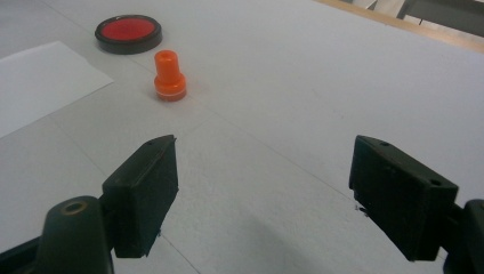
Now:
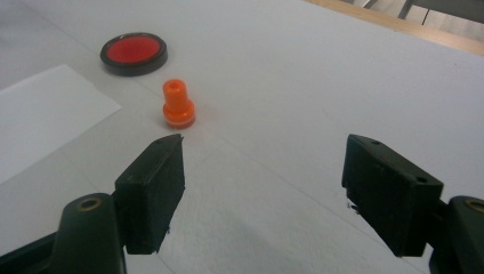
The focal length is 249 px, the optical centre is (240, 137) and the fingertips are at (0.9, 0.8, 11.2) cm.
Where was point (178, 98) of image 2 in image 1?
[170, 68]
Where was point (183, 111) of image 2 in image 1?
[174, 82]
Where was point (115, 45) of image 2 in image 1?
[111, 24]
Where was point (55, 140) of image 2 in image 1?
[45, 108]
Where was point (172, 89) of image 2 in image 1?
[164, 59]
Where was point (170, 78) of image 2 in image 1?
[162, 49]
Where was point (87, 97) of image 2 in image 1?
[79, 71]
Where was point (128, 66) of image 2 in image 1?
[122, 44]
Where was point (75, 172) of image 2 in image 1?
[65, 137]
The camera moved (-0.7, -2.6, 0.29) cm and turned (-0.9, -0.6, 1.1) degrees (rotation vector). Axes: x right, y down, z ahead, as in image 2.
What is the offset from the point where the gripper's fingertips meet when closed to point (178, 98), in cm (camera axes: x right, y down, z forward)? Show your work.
Match in image 1: (170, 68)
Lens distortion: small
Without the rotation = (170, 68) rotated by (0.9, 0.6, -1.1) degrees = (171, 65)
Parallax in y = 65 - 98 = -33 px
Pixels from centre = 65 - 137 = -72 px
Depth = (focal length * move down - pixels from centre * move ahead) / parallax = (249 * (-2.6) - (-72) * 0.29) / (-33) = (-647.4 - (-20.88)) / (-33) = -626.52 / (-33) = 19.0 cm
Right of the camera = (x - centre x) * depth / focal length = (178 - 240) * 19.0 / 249 = -4.7 cm
Down from the camera = (y - centre y) * depth / focal length = (98 - 137) * 19.0 / 249 = -3.0 cm
From the fingertips = (right, down, depth) - fingertips = (-4.7, -3.0, 19.0) - (0.9, 0.8, 11.2) = (-5.6, -3.8, 7.8) cm
Is that point where the fingertips would close? no
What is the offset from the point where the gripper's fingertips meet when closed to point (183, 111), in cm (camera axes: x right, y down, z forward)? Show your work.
Match in image 1: (174, 82)
Lens distortion: small
Without the rotation = (174, 82) rotated by (0.9, 0.6, -1.1) degrees = (175, 79)
Parallax in y = 79 - 111 = -32 px
Pixels from centre = 79 - 137 = -58 px
Depth = (focal length * move down - pixels from centre * move ahead) / parallax = (249 * (-2.6) - (-58) * 0.29) / (-32) = (-647.4 - (-16.82)) / (-32) = -630.58 / (-32) = 19.7 cm
Right of the camera = (x - centre x) * depth / focal length = (183 - 240) * 19.7 / 249 = -4.5 cm
Down from the camera = (y - centre y) * depth / focal length = (111 - 137) * 19.7 / 249 = -2.1 cm
From the fingertips = (right, down, depth) - fingertips = (-4.5, -2.1, 19.7) - (0.9, 0.8, 11.2) = (-5.4, -2.9, 8.5) cm
Is that point where the fingertips would close? no
